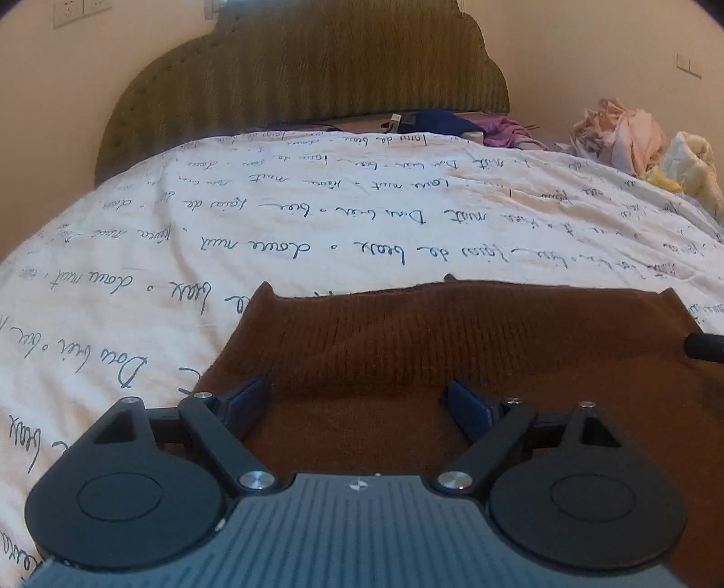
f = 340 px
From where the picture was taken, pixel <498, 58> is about 143.3 cm away.
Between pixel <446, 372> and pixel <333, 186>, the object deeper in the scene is pixel <333, 186>.
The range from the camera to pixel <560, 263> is 24.5 cm.
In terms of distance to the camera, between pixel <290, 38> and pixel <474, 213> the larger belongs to pixel <290, 38>.
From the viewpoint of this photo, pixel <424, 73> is 115.9 cm away.
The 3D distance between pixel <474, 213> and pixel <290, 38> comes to 90.7 cm.
